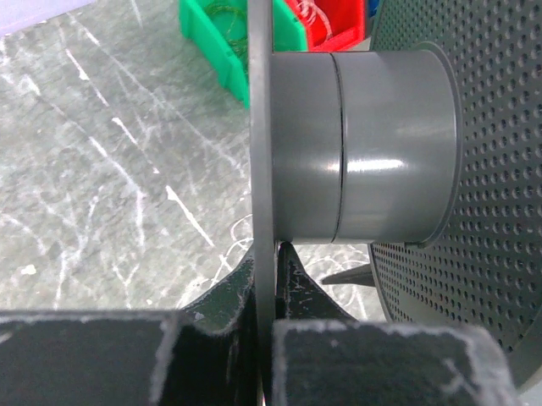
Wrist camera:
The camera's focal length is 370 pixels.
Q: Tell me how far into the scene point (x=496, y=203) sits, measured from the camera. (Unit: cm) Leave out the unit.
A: 10.2
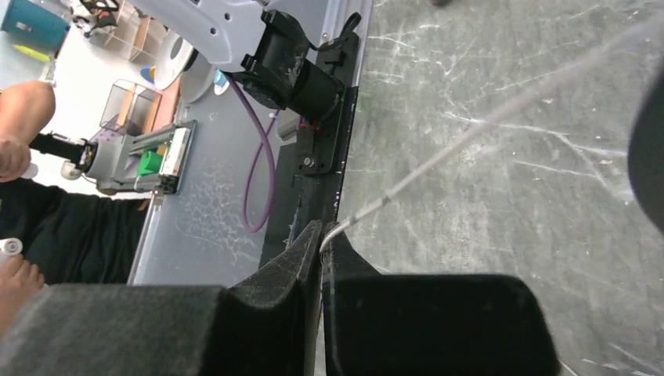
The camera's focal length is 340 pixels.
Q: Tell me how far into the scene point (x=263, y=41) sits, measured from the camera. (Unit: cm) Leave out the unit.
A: 33.0
